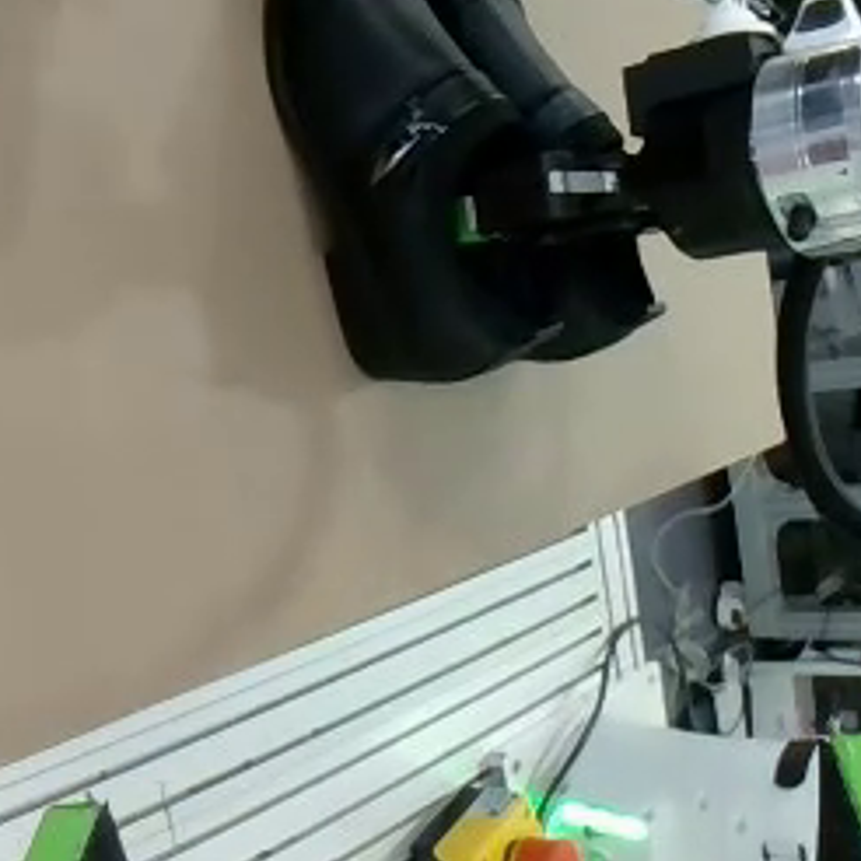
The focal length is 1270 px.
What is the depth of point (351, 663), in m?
0.832
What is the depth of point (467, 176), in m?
0.594
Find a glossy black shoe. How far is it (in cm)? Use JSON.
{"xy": [386, 106], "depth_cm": 58.3}
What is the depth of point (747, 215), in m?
0.517
